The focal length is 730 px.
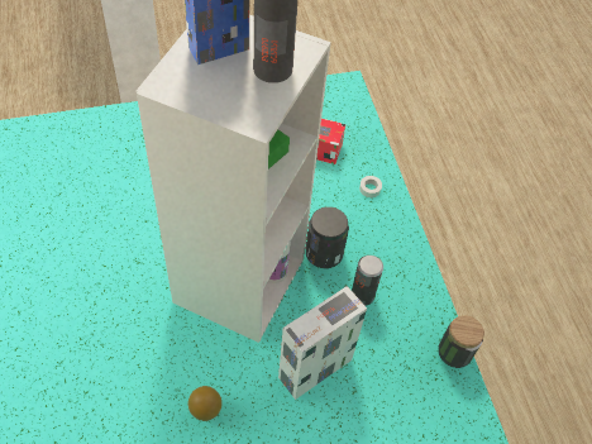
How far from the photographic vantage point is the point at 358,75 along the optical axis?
2018 mm

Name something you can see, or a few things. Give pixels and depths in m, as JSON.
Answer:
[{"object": "jar", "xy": [326, 237], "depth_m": 1.559}, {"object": "box", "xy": [216, 0], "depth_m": 1.019}, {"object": "ball", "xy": [205, 402], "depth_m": 1.405}]

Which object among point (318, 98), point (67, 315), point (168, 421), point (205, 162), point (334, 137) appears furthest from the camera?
point (334, 137)

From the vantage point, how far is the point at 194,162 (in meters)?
1.13

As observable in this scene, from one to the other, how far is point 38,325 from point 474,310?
1666 mm

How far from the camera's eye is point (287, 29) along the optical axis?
1.01 metres

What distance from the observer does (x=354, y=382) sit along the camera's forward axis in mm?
1517

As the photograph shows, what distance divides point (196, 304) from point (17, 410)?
41.4 cm

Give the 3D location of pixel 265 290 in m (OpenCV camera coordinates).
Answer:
(-0.068, 0.150, 1.614)

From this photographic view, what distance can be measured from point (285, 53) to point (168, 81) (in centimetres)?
17.9

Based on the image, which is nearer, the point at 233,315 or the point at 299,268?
the point at 233,315

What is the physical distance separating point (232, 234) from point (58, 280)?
1.833ft

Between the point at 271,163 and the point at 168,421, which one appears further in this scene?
the point at 168,421

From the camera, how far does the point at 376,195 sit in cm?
178.3

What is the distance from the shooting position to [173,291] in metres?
1.54

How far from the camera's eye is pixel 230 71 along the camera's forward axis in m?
1.10

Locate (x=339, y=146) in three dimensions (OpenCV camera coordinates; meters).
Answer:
(0.107, -0.186, 1.805)

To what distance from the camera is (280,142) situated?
124.9 centimetres
